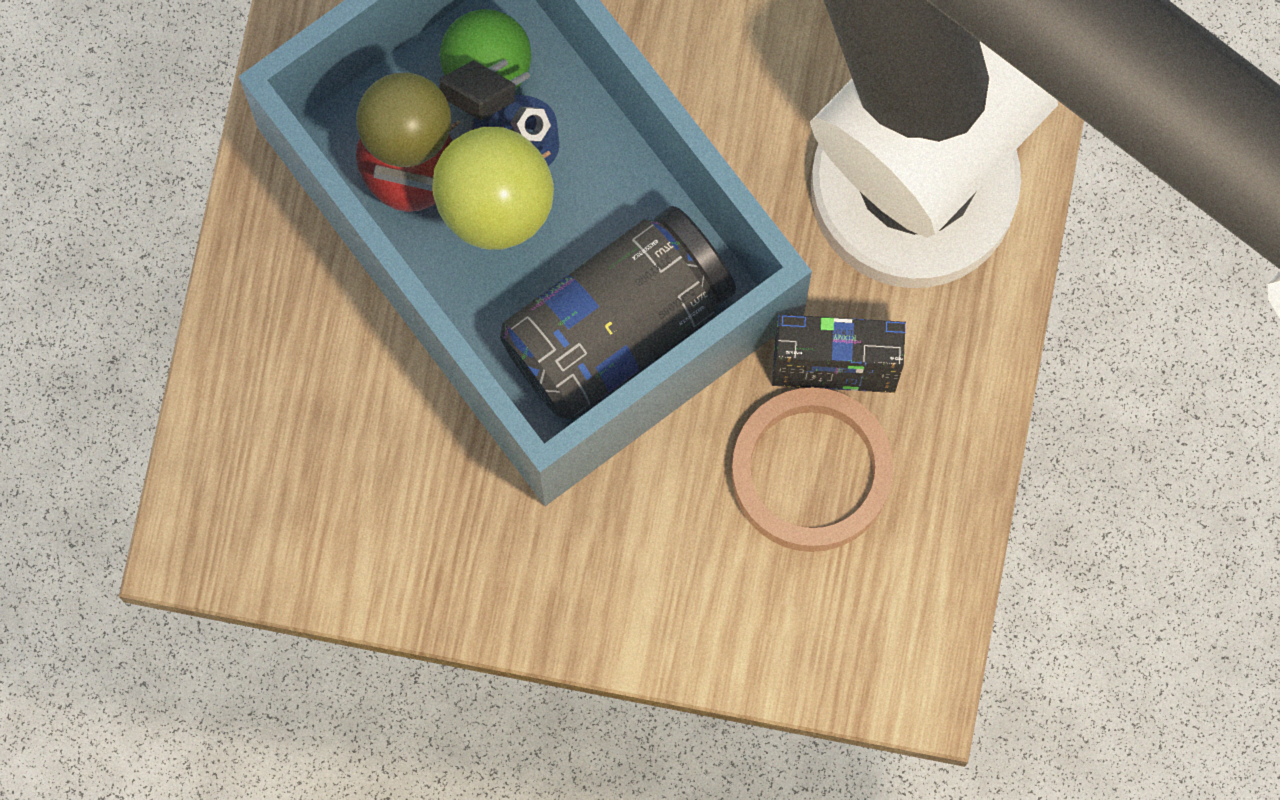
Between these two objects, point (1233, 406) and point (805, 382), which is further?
point (1233, 406)

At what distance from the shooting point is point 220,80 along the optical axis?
10.961 ft

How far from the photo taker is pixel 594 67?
2.455 meters

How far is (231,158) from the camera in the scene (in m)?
2.468

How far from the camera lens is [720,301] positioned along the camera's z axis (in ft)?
7.889

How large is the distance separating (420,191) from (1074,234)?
3.390ft

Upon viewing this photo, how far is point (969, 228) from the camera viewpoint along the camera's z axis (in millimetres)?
2422

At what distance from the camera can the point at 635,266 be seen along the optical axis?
2.378 metres

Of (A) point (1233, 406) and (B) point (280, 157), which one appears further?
(A) point (1233, 406)

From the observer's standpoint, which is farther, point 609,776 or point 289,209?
point 609,776

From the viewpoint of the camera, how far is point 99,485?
3.274 meters

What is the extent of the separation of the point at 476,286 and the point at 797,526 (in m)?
0.251

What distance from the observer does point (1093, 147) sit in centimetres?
332.9

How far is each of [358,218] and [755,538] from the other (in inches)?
12.46

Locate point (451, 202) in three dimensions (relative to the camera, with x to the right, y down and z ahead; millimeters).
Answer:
(-111, -117, 2333)

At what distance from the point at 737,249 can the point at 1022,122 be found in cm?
23.8

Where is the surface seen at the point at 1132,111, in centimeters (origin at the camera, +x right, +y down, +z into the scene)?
(24.9, -14.6, 200.0)
